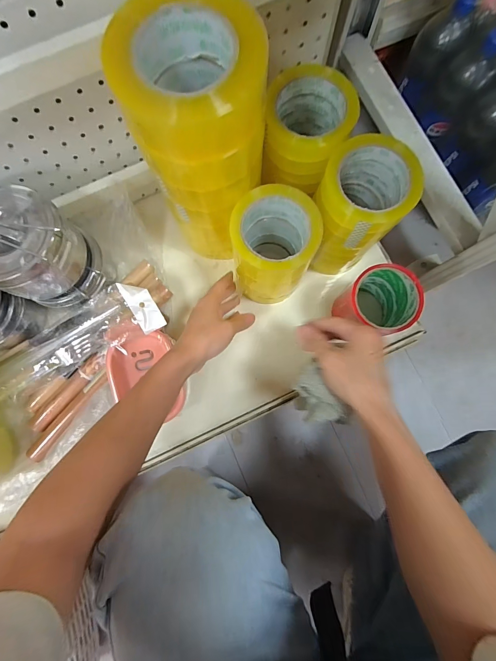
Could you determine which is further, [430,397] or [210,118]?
[430,397]

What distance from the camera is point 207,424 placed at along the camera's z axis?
0.49 m

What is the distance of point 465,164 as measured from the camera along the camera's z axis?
55.3 cm

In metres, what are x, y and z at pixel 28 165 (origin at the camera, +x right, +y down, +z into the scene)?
(-0.272, -0.206, 0.389)

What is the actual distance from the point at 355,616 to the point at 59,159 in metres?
0.80

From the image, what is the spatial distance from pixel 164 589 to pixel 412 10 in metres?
0.89

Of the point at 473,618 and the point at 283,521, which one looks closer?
the point at 473,618

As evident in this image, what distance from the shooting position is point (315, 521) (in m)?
0.61

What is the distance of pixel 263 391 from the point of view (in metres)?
0.50

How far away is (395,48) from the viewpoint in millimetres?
645

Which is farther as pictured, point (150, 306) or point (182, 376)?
point (150, 306)

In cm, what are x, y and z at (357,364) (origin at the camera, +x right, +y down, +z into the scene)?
(11.2, 3.4, 32.0)

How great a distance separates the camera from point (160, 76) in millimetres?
284

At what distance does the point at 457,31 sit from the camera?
1.590ft

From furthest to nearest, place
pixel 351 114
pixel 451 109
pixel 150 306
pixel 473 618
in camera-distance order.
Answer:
pixel 451 109 → pixel 150 306 → pixel 351 114 → pixel 473 618

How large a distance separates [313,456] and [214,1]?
0.65m

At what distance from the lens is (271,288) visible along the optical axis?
0.46 meters

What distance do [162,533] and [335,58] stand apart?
30.41 inches

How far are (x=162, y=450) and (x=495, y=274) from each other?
73.1 cm

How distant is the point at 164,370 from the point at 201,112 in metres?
0.25

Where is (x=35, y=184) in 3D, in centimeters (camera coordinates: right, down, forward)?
(-28.2, -19.4, 41.6)

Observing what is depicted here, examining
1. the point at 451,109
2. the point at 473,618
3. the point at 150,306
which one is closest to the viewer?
the point at 473,618

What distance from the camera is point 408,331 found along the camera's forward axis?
506mm
